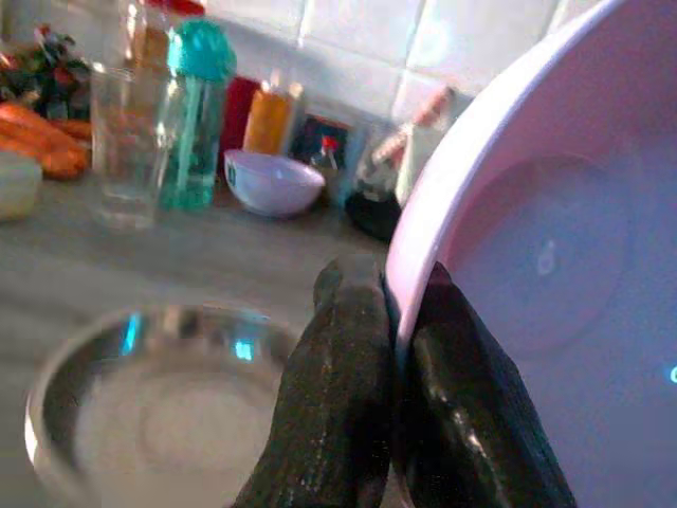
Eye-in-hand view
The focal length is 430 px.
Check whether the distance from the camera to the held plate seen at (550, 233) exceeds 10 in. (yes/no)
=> No.
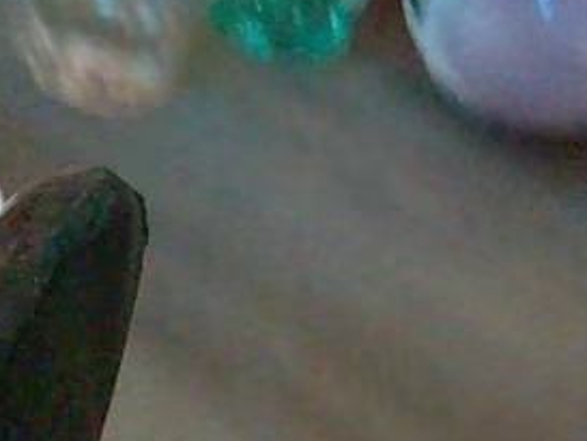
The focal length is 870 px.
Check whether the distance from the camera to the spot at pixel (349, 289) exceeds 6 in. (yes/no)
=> Yes.
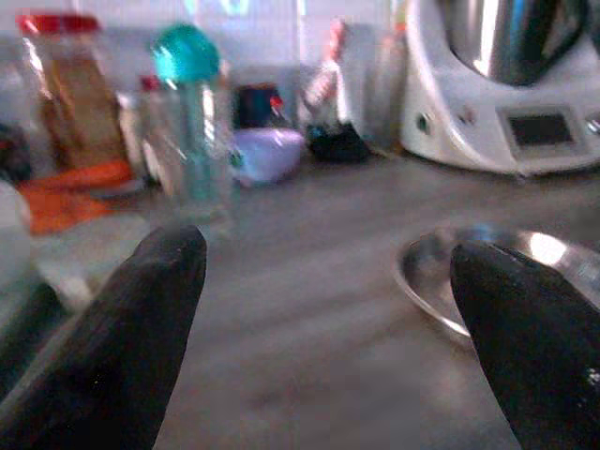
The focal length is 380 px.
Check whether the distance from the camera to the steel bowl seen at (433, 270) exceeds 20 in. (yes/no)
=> No.
